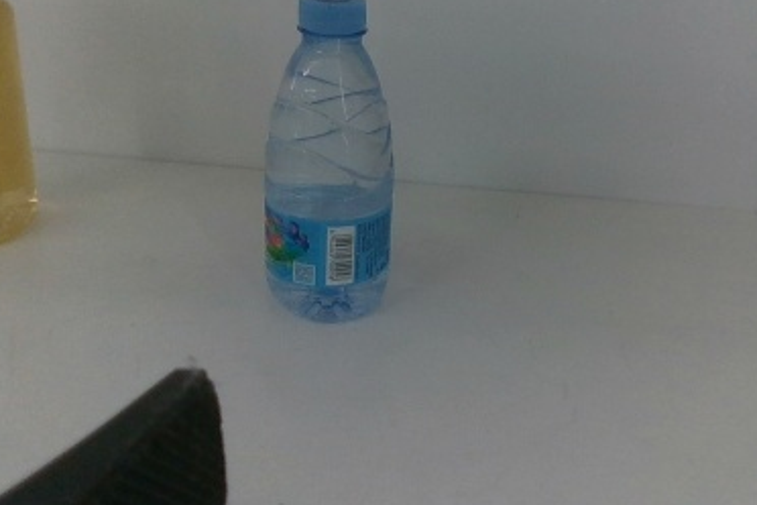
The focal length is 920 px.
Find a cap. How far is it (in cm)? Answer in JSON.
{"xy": [330, 11], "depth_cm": 42.3}
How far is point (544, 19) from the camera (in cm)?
60.9
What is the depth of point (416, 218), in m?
0.605
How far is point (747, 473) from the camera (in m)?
0.411
